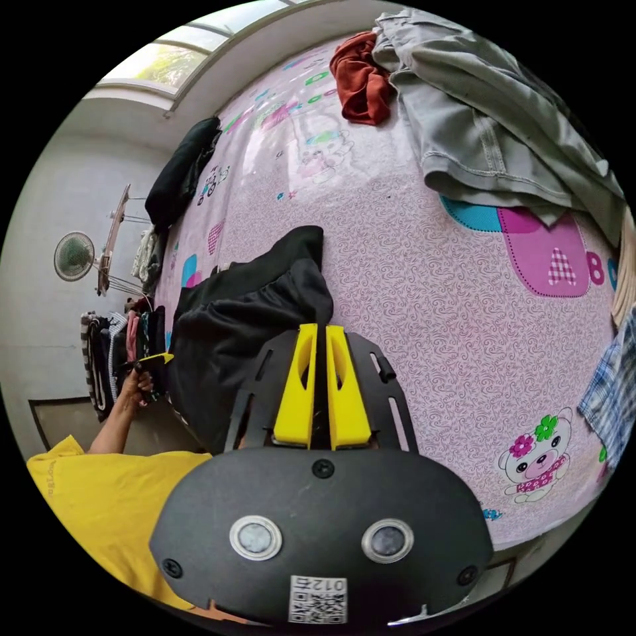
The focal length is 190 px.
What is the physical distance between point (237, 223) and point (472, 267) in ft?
1.20

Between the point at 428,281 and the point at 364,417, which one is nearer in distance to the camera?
the point at 364,417

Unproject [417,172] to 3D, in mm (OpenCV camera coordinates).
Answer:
(106, -166, 144)

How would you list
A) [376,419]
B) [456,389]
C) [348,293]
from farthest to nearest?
[348,293]
[456,389]
[376,419]

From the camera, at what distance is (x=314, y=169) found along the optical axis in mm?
213

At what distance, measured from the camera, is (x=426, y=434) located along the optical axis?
140 mm

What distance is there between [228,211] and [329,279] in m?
0.31

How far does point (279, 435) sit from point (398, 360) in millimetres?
136

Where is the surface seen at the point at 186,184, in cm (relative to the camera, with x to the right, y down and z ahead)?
(-50.3, -52.8, 46.7)

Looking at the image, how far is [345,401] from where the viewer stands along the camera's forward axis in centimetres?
7.0

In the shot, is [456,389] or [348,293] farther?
[348,293]

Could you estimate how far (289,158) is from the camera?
0.790 feet

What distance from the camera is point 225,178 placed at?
1.194 feet

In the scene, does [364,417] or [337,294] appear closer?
[364,417]

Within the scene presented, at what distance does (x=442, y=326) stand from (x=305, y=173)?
0.894ft

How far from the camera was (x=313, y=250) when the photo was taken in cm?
19.5

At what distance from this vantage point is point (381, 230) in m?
0.17

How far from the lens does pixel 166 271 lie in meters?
0.61

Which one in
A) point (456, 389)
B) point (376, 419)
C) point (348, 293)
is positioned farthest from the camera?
point (348, 293)

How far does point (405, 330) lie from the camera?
15.8 centimetres

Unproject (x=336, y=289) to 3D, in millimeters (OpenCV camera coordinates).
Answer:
(18, -38, 195)

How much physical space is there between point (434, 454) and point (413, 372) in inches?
3.53

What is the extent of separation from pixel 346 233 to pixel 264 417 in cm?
19.2
